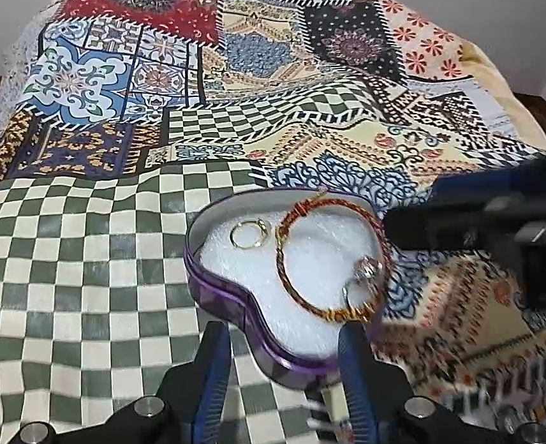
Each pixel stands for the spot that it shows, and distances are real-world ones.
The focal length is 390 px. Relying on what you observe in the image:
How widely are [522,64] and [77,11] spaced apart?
2.06m

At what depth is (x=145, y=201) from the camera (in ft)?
0.72

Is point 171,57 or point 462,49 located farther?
point 462,49

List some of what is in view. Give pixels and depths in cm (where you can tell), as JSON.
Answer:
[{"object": "gold ring", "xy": [250, 233]}, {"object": "purple heart-shaped tin", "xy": [221, 288], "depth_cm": 17.1}, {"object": "silver ring", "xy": [364, 270]}, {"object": "patchwork bedspread", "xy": [62, 283], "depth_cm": 18.1}, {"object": "red-and-gold braided bracelet", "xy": [328, 263]}]

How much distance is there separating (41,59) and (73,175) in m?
0.22

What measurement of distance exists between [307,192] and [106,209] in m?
0.12

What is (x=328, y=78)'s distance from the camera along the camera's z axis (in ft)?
1.42

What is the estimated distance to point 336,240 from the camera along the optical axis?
197mm

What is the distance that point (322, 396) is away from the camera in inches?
6.58

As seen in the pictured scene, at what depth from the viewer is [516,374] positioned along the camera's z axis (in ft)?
0.48

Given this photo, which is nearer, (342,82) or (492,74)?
(342,82)

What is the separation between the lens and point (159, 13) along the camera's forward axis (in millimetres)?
519

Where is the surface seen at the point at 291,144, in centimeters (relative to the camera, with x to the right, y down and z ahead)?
(1.3, -5.5, 27.5)

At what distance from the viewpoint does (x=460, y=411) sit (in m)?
0.13

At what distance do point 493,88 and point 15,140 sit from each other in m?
0.65

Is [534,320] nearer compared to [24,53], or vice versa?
[534,320]

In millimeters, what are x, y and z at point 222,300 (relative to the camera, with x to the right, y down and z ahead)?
(-23, 36, 175)

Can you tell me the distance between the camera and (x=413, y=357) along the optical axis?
0.17 meters
